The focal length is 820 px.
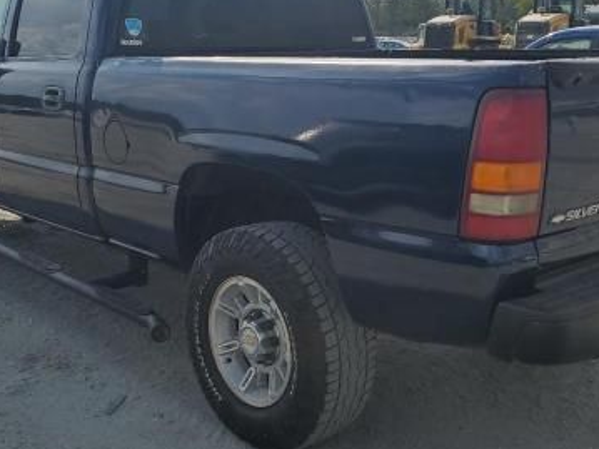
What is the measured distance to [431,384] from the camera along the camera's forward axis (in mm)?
3804

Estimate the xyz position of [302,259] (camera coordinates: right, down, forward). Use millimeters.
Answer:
(11, 121, 2841)

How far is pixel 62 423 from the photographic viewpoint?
340cm

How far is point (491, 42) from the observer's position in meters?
21.8

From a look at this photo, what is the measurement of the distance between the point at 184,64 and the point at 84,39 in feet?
2.58

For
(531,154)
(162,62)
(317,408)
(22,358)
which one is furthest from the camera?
(22,358)

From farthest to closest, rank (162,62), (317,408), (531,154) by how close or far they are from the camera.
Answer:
1. (162,62)
2. (317,408)
3. (531,154)

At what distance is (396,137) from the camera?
2.49m

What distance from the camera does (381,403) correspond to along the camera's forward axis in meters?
3.61

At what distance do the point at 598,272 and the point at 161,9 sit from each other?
2410 mm

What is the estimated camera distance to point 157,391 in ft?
12.1

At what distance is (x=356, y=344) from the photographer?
2897 millimetres

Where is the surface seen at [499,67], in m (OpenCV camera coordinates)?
(0.56, -0.44, 2.30)

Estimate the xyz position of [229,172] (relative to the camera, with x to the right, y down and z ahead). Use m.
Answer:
(-0.28, -0.20, 3.20)

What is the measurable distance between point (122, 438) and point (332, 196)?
4.53ft

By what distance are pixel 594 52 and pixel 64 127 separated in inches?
105

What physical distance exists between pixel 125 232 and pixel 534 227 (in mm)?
2000

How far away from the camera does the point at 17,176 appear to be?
4366 millimetres

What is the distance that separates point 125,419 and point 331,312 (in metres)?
1.16

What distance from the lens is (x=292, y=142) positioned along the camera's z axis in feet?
9.17

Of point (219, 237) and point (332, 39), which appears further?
point (332, 39)

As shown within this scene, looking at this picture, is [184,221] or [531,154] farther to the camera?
[184,221]

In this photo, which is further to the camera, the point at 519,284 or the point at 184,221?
the point at 184,221
